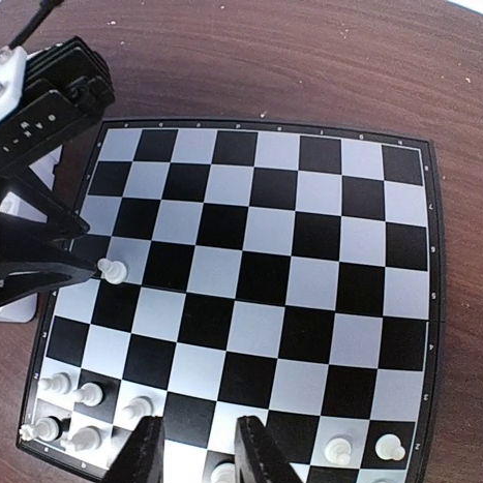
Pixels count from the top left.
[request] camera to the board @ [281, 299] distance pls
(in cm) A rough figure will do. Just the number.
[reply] 21
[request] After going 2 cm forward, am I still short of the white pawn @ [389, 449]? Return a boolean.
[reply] True
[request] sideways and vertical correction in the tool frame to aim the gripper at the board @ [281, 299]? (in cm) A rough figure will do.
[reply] right: 5 and down: 3
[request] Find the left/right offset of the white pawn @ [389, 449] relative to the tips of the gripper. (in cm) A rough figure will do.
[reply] right: 11
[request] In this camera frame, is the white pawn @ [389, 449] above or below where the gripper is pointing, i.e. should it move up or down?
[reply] down
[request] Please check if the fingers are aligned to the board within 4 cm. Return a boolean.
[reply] False
